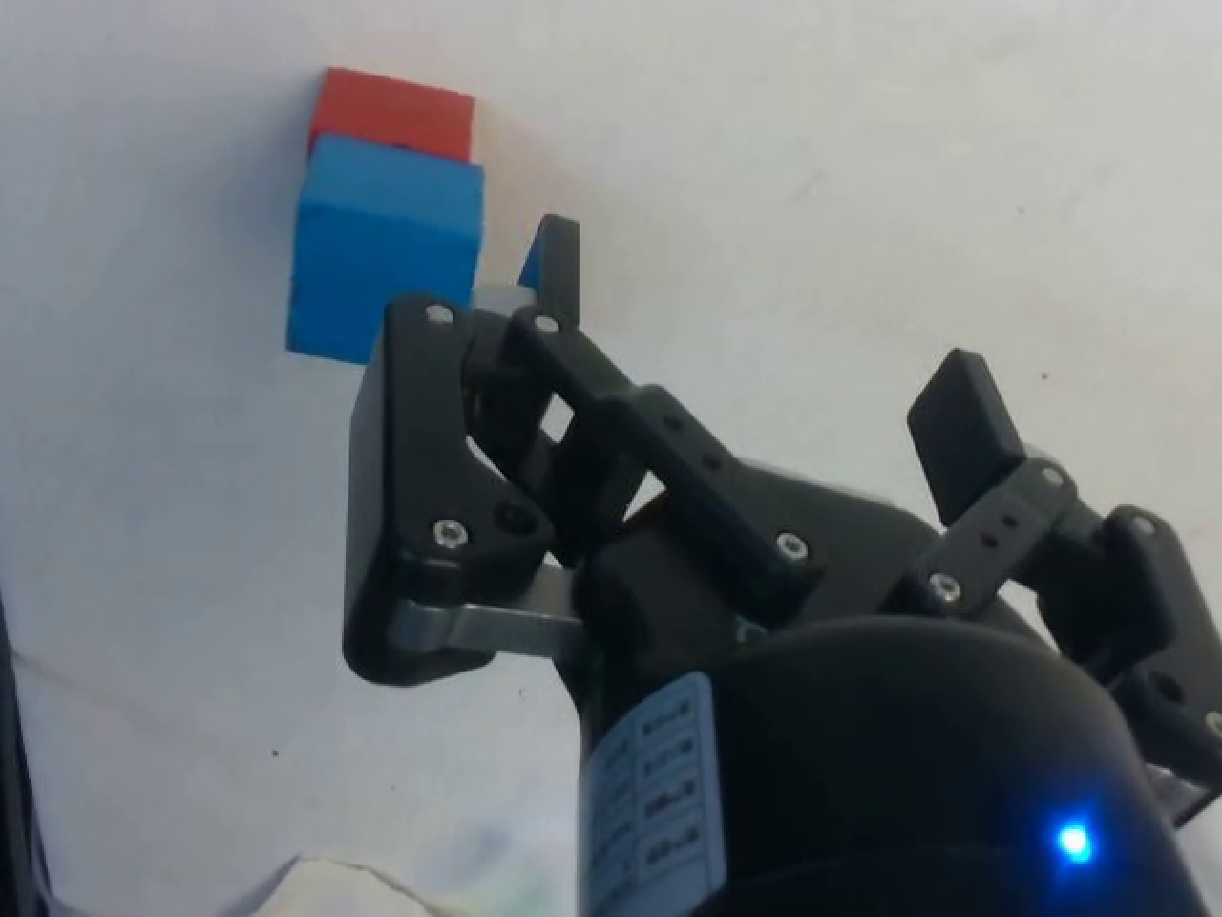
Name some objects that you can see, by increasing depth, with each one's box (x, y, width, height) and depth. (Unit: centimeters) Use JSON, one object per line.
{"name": "blue cube", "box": [288, 136, 195, 227], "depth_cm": 31.9}
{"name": "red block", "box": [309, 69, 166, 93], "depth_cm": 36.8}

